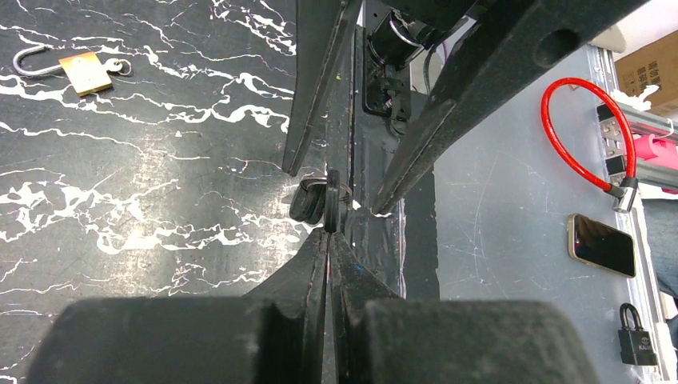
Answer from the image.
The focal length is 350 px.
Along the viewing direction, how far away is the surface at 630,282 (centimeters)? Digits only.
57.6
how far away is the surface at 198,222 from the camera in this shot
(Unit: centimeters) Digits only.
34.3
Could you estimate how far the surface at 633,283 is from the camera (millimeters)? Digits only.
579
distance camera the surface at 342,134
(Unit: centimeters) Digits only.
43.0
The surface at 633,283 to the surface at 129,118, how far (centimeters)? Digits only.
78.4
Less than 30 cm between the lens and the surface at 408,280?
No.
